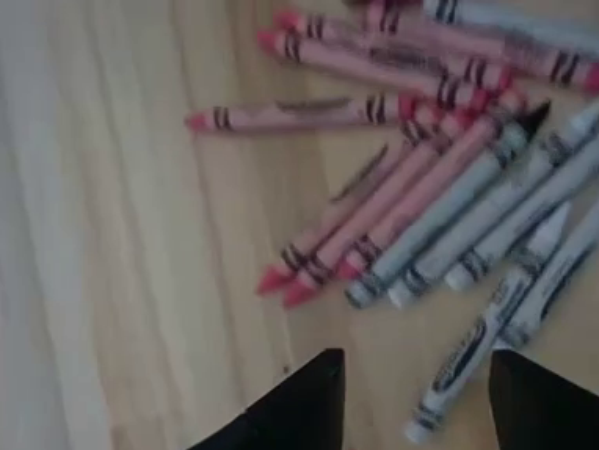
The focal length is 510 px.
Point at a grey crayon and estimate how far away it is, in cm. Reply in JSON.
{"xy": [500, 154], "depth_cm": 16.7}
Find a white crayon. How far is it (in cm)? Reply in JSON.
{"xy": [475, 264], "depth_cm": 16.9}
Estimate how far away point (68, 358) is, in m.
0.220
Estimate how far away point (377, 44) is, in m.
0.180
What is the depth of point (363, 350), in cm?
18.3
